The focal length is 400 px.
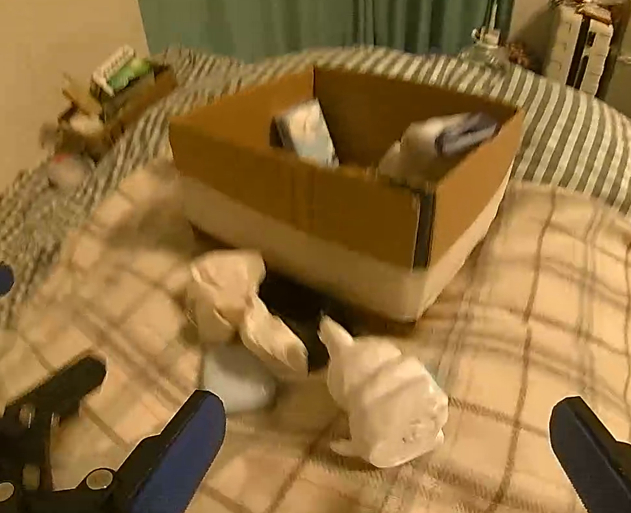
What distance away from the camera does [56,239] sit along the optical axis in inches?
19.73

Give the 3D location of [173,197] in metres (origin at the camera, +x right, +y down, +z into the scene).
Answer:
(-0.153, -0.064, 0.407)

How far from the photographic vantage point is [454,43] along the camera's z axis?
2.034 m

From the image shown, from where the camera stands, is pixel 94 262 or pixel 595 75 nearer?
pixel 94 262

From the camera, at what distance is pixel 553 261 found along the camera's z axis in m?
0.275

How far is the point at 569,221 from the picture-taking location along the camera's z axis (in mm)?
300

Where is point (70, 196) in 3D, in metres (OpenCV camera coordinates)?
(-0.416, -0.104, 0.577)

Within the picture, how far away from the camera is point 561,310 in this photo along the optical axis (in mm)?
247

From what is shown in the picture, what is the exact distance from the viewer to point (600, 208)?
30.0 cm

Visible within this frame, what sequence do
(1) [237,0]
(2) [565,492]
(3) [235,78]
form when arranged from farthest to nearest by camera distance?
1. (1) [237,0]
2. (3) [235,78]
3. (2) [565,492]

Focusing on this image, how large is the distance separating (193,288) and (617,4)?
2229 mm

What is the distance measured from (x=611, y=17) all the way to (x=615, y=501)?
84.42 inches

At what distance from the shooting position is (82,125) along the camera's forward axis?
0.599 meters

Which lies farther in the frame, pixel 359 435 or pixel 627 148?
pixel 627 148

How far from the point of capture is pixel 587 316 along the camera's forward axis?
0.244 metres

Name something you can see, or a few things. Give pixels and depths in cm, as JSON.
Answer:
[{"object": "box", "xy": [338, 202], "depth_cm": 21.8}, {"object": "white plastic bag", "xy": [383, 398], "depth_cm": 15.7}, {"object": "tissue pack", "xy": [306, 130], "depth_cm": 37.7}, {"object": "shoe", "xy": [435, 140], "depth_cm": 22.3}]

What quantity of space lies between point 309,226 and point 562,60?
1.870 meters

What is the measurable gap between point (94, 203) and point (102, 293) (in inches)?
12.45
